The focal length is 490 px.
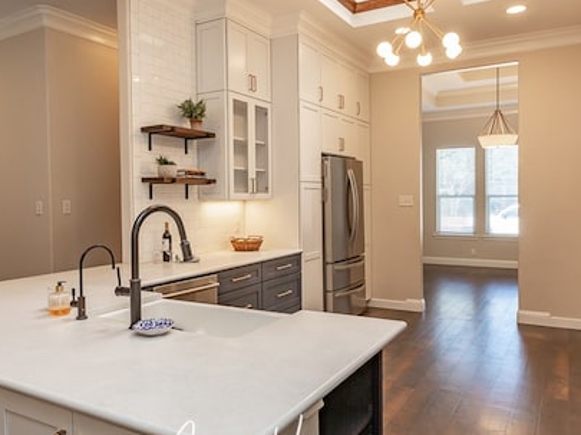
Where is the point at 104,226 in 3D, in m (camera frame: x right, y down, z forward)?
(-1.71, 0.07, 4.39)

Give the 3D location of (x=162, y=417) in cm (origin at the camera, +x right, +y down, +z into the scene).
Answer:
(-27, 41, 103)

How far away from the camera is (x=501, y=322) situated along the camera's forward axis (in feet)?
16.8

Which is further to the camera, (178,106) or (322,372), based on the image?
(178,106)

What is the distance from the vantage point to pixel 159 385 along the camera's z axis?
1.19m

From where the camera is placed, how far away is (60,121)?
12.9 feet

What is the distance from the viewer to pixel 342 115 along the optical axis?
4.97m

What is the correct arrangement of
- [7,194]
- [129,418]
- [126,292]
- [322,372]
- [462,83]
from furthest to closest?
[462,83]
[7,194]
[126,292]
[322,372]
[129,418]

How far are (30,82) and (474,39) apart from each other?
4164 millimetres

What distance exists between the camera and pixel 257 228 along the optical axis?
438 centimetres

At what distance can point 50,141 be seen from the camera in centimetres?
385

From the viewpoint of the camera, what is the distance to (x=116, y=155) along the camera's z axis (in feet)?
14.7

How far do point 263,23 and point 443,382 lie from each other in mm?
3146

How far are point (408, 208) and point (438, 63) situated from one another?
1608 millimetres

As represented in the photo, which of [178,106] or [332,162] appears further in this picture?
[332,162]

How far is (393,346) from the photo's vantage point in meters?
4.28

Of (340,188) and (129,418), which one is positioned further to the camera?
(340,188)

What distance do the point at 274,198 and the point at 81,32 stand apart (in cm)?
220

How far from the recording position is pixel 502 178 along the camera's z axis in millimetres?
8651

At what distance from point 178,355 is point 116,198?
3.41 metres

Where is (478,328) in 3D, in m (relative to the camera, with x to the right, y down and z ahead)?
(1.82, 1.07, 4.92)

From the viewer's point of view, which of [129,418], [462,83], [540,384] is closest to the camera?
[129,418]

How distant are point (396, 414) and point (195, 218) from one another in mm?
1983
